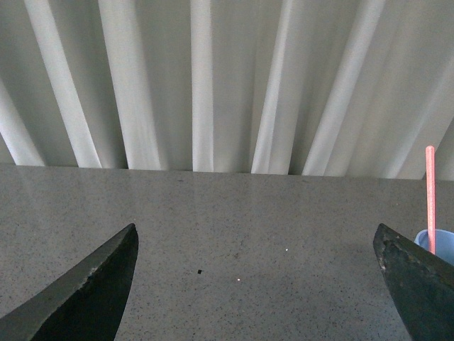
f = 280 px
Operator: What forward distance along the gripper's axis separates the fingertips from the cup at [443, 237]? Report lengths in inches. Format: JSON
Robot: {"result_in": 7.7}
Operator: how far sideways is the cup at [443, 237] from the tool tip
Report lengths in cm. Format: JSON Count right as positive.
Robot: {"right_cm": 27.3}
